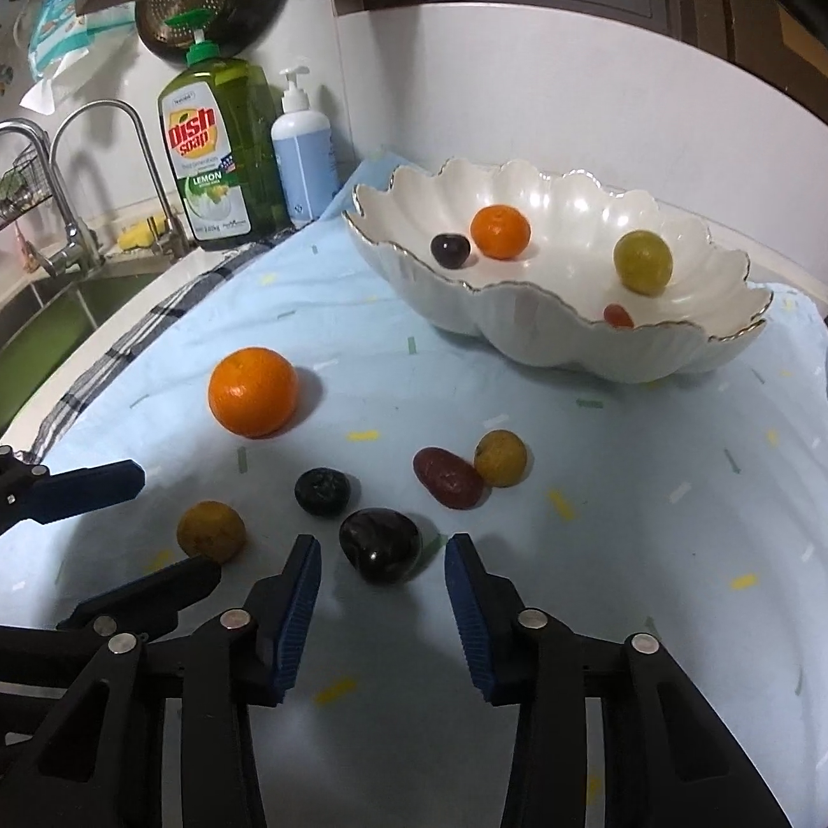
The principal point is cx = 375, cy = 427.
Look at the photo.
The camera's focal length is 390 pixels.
Query: I need the 3D location of the dark plum in the camera's coordinate frame (x right, y down, z forward). What is it in inches?
Result: 0.0, 1.4, 4.9
